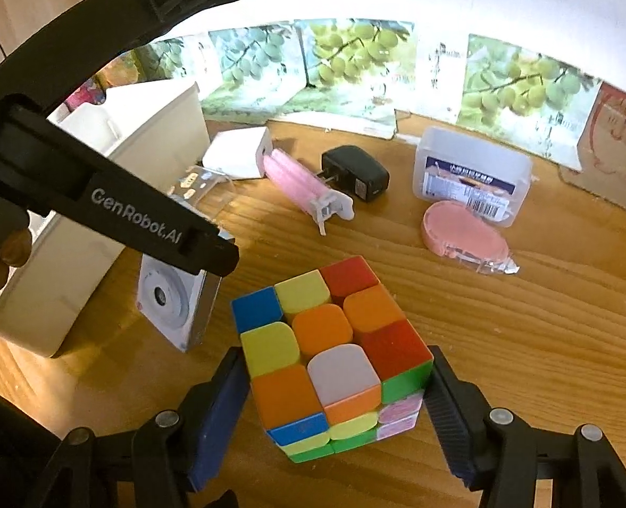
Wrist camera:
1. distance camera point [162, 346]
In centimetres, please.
About 21.8 centimetres.
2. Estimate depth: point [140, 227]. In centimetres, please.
Around 8.8 centimetres.
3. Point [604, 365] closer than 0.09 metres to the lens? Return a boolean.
false
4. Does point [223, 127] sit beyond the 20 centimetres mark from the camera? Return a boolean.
true
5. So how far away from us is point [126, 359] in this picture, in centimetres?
21.5 centimetres, roughly.
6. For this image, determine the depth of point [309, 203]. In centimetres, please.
I'd estimate 24.9 centimetres.
